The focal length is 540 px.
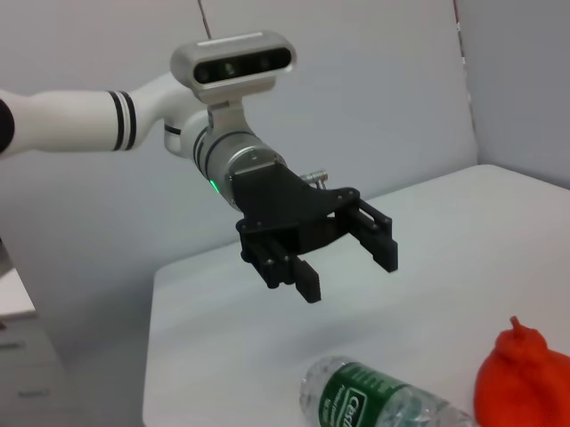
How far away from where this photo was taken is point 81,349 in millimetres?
895

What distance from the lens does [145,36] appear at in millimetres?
770

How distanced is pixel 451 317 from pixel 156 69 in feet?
1.751

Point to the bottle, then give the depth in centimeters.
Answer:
[373, 401], 37.3 centimeters

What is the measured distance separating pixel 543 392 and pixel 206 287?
19.40 inches

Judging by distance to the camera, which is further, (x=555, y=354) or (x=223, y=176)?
(x=223, y=176)

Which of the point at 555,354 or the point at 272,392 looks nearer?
the point at 555,354

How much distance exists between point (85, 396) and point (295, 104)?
1.986ft

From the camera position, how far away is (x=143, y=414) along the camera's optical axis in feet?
1.705

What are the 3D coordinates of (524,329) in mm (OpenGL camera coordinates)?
(163, -80, -380)

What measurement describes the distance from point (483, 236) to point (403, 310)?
7.33 inches

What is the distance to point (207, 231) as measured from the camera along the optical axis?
88.0 cm

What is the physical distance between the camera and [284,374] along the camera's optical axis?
523 mm

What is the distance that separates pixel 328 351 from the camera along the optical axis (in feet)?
1.770

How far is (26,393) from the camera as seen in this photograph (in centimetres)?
149.1

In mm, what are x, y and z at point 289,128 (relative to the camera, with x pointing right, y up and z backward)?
(-2, 139, -863)

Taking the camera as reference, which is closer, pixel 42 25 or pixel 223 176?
pixel 223 176

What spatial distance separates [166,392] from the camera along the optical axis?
1.786 ft
